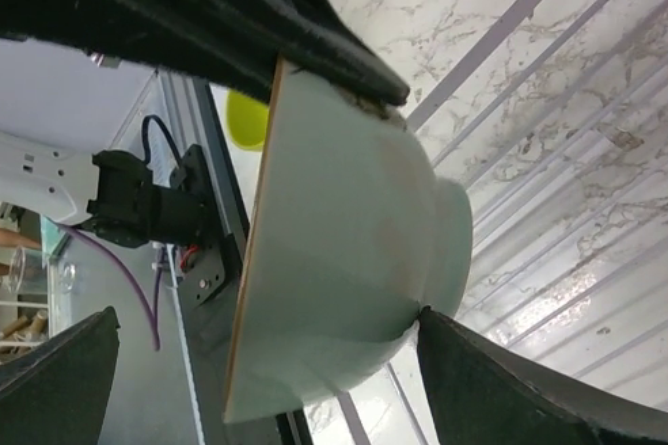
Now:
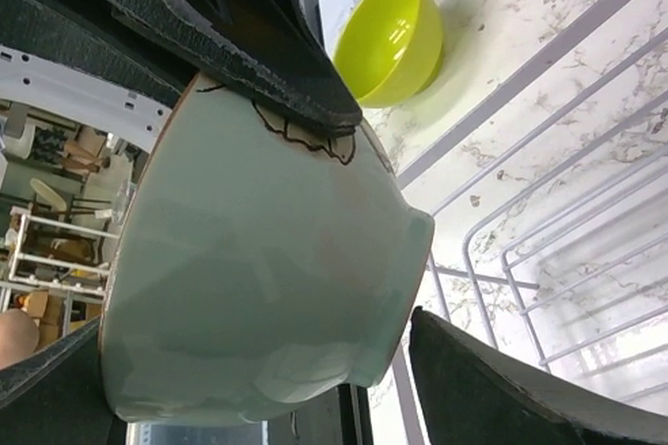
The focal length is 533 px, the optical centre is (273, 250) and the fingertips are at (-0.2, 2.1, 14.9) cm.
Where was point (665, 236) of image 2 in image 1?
[552, 244]
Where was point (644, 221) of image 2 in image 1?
[529, 232]
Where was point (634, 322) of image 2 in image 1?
[539, 323]
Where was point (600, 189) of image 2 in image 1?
[490, 209]
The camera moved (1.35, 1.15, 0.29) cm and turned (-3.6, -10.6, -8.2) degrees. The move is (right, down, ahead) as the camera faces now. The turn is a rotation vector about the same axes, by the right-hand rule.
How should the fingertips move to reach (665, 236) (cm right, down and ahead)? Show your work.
In image 1: (552, 244)
Lens distortion: too large to triangulate
Depth ≈ 25.0 cm
Right of the camera ≈ 18.7 cm
Down from the camera ≈ -0.7 cm
From the fingertips = (right, down, depth) − fingertips = (18.7, -0.7, 25.0) − (-0.2, 2.1, 14.9) = (18.9, -2.8, 10.1) cm
Between the fingers? no
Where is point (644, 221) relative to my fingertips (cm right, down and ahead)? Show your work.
In image 1: (529, 232)
Lens distortion: small, but the parallax is too slight for a reliable depth
Depth ≈ 27.8 cm
Right of the camera ≈ 19.6 cm
Down from the camera ≈ -1.5 cm
From the fingertips = (right, down, depth) − fingertips = (19.6, -1.5, 27.8) − (-0.2, 2.1, 14.9) = (19.8, -3.6, 12.9) cm
Between the fingers? no
